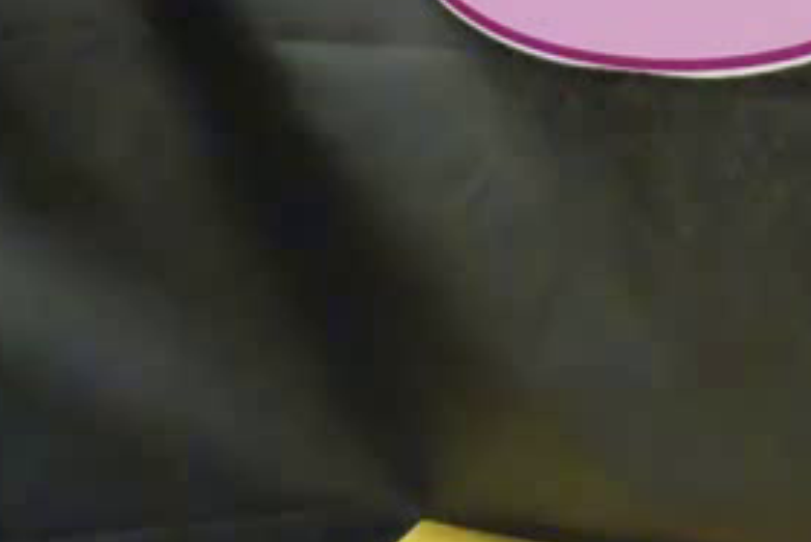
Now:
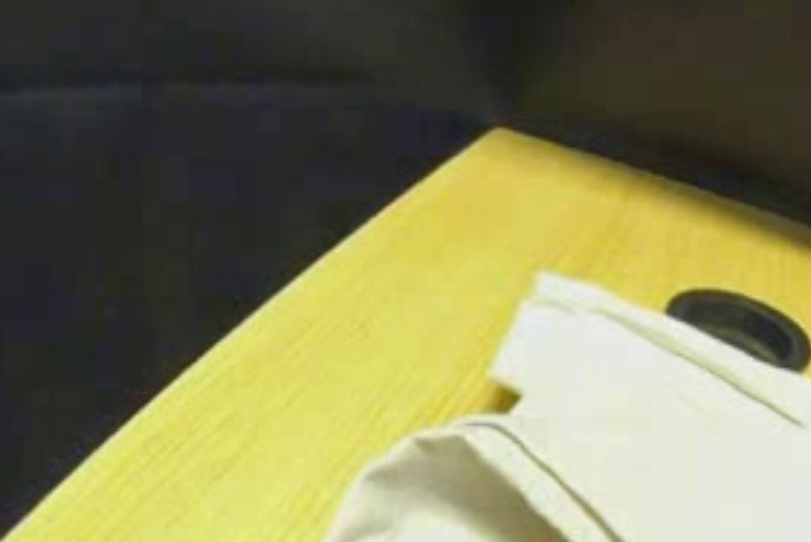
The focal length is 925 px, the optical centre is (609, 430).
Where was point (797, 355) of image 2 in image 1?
out of view
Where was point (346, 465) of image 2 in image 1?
out of view
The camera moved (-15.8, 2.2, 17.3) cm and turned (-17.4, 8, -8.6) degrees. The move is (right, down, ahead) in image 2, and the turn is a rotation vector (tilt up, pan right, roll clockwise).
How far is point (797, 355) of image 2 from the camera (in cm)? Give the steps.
Match in image 1: out of view, so can't triangulate
Estimated depth: about 32.0 cm
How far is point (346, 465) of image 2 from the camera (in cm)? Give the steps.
Match in image 1: out of view, so can't triangulate
Estimated depth: about 23.4 cm
